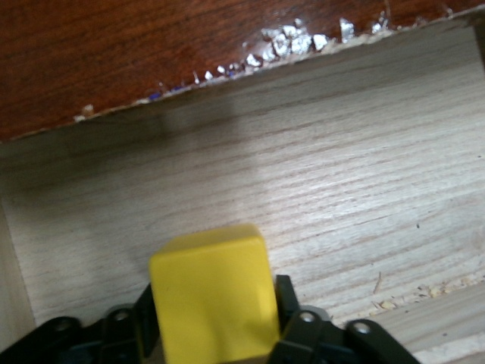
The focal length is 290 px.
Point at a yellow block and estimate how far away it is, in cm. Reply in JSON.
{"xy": [213, 288], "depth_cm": 11.9}
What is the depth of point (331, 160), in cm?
17.2
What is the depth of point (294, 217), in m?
0.171
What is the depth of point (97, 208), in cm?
16.6
